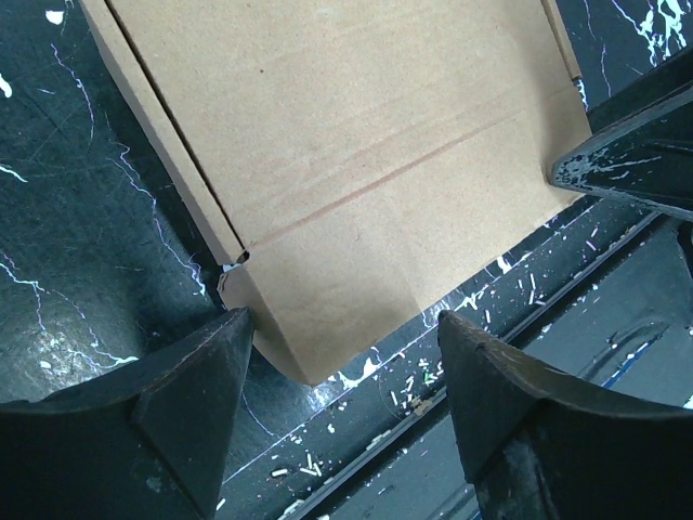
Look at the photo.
Since the box seen at (354, 148) won't move, the white scrap seen at (54, 16) must go to the right in the image to meet it.
Sliding the box seen at (354, 148) over to the white scrap seen at (54, 16) would move it in the image in this vertical direction: up.
